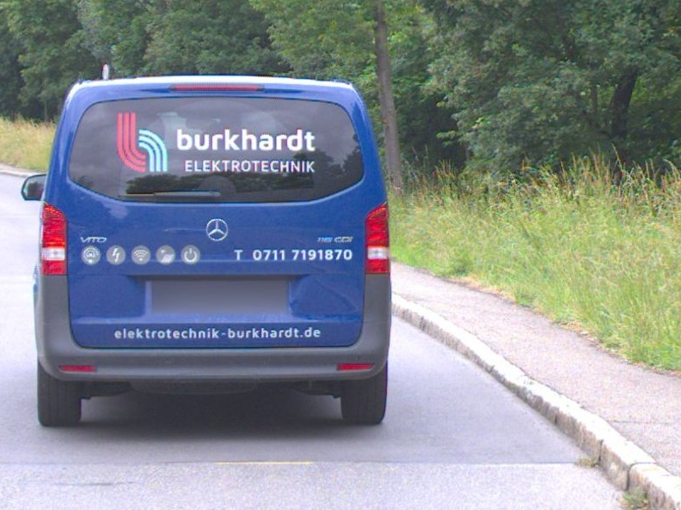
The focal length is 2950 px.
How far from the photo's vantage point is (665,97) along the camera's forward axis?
158 feet

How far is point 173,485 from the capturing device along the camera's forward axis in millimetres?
13282

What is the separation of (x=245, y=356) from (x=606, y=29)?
2631cm

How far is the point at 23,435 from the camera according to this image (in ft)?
49.4

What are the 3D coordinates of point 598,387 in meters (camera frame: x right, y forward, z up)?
(1.50, 17.07, -0.77)

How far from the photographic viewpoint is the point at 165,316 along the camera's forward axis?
14.5 m

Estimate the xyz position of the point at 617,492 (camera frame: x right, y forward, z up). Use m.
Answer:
(1.23, 13.09, -1.05)

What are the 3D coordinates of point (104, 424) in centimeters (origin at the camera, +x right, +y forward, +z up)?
(-124, 1551, -88)

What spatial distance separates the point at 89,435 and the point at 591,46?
28099 mm

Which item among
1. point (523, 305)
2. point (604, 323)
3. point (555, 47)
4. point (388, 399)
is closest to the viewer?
point (388, 399)

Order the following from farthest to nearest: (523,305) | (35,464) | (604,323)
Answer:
(523,305), (604,323), (35,464)

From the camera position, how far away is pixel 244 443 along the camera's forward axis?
14.8 m

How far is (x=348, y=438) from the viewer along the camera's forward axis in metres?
15.0

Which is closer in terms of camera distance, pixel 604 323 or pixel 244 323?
pixel 244 323

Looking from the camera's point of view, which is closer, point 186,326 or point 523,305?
point 186,326

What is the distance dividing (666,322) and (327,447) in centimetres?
649

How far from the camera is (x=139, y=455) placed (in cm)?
1437

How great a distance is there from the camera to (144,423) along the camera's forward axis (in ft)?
50.9

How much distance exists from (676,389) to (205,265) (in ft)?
13.2

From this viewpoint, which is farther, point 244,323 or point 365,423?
point 365,423

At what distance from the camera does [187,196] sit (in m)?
14.5

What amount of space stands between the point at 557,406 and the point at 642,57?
24.0m

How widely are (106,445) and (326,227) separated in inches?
59.8
